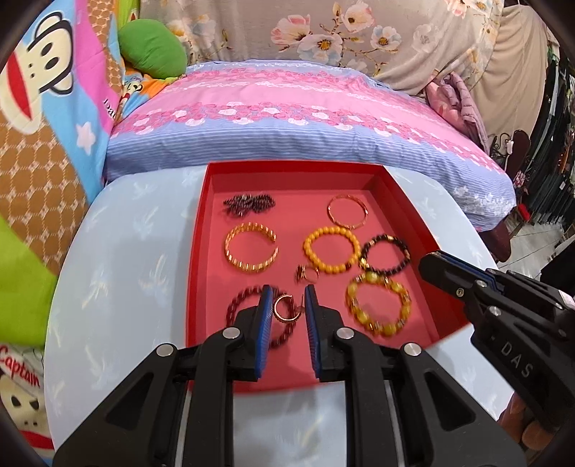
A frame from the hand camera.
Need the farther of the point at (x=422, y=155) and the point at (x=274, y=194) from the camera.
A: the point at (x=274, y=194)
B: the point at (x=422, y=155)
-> B
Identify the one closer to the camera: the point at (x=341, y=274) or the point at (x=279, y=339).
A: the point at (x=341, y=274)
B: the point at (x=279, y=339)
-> B
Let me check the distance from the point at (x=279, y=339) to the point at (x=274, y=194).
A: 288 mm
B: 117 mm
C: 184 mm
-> C
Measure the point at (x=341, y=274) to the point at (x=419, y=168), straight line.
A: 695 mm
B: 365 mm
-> B
